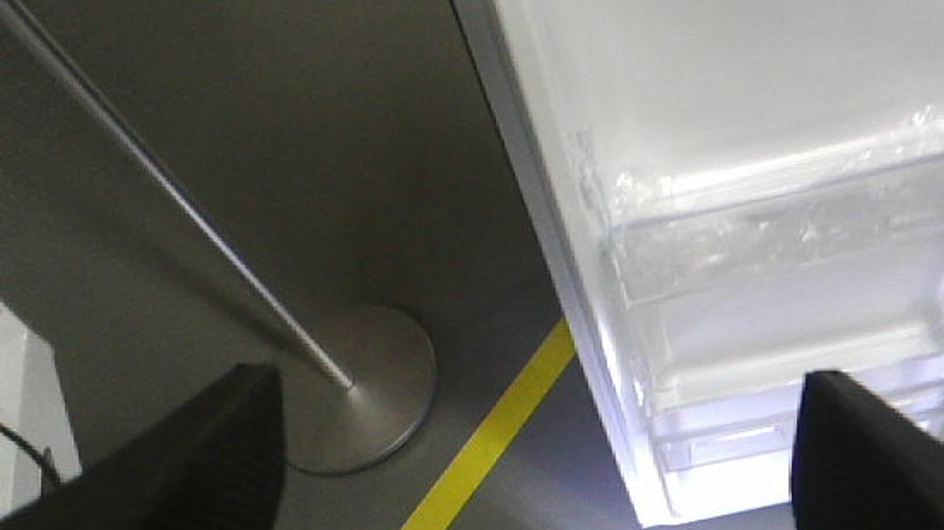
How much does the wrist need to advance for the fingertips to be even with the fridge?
37.3 cm

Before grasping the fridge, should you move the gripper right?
yes

